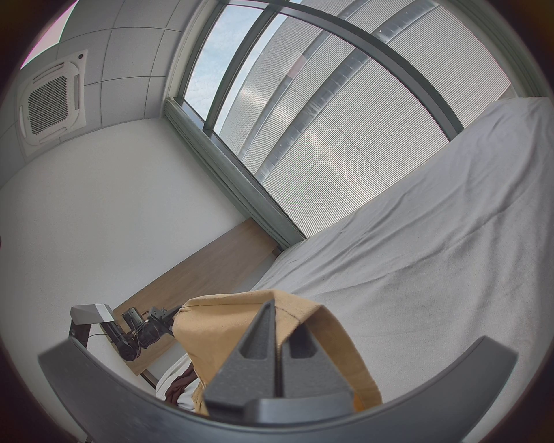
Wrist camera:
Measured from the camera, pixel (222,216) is 1.4m away.
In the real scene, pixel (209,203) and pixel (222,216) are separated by 0.2m, point to point.
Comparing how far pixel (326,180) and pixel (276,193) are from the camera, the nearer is pixel (326,180).
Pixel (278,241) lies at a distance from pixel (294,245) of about 0.2m.
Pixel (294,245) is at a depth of 1.3m.
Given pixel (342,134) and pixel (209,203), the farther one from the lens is pixel (209,203).
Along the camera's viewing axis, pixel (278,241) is 1.4m out.
